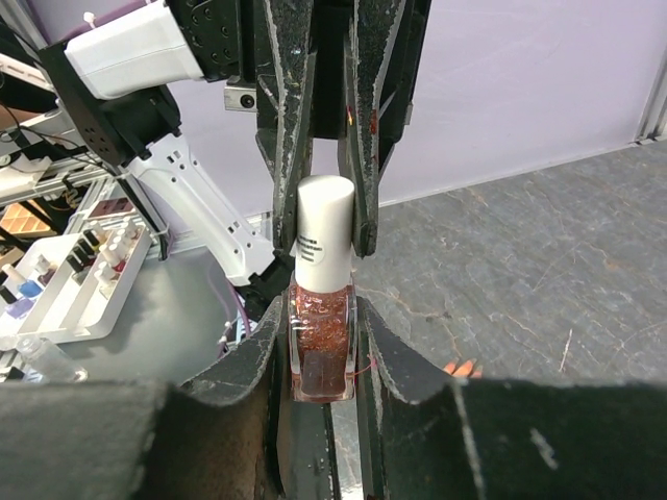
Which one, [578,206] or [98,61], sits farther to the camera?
[578,206]

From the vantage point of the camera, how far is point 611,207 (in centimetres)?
67.1

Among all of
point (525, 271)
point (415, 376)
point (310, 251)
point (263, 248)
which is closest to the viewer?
point (415, 376)

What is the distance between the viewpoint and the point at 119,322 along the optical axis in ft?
2.382

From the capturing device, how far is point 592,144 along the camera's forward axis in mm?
842

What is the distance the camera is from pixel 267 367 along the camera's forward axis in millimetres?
88

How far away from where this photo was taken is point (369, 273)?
68.3cm

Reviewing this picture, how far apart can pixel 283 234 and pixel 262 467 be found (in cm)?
5.6

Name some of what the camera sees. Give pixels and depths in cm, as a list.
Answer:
- white cap [325, 234]: 10.8 cm

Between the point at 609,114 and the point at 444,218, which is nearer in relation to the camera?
the point at 444,218

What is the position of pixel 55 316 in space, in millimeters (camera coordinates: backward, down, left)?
(-750, 122, 513)

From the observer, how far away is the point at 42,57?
363 millimetres

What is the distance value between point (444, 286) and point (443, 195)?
23.0cm

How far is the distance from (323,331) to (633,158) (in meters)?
0.865

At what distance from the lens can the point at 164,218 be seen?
83.0 cm

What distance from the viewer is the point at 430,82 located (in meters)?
0.715

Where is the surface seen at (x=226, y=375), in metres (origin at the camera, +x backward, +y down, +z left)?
(-0.082, 0.025, 0.021)

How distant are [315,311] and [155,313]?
688 millimetres
